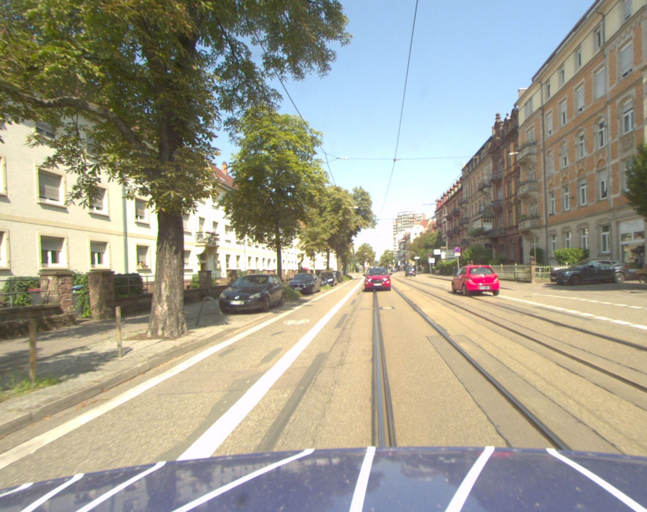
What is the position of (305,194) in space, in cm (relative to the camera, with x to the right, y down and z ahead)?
(-75, -303, 1782)

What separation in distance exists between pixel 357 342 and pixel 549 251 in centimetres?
3186

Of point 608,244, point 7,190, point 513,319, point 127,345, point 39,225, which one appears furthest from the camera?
point 608,244

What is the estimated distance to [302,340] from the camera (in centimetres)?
843

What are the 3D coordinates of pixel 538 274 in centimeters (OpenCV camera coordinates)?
(1855, 153, 2770)

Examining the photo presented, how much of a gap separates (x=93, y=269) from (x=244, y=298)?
1162 cm

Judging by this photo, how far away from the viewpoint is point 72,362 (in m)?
7.31

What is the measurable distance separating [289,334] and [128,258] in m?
17.6

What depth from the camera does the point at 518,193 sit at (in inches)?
1513

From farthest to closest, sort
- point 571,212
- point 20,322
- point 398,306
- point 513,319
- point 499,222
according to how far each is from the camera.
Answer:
1. point 499,222
2. point 571,212
3. point 398,306
4. point 20,322
5. point 513,319

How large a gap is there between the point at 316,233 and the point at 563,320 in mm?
21977

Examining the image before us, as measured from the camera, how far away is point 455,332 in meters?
8.01

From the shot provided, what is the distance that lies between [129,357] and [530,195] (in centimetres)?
3897

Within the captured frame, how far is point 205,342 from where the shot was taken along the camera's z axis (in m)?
8.42

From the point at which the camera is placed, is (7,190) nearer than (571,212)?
Yes

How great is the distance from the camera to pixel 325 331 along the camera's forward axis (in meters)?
9.30

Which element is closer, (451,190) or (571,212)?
(571,212)

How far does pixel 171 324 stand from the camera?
817cm

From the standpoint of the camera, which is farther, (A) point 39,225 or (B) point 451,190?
(B) point 451,190

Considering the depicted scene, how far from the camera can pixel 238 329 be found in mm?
10622

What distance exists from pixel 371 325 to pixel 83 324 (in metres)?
9.69

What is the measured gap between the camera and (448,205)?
7581 cm

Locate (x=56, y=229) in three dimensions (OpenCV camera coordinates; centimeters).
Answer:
(-1230, -117, 1856)
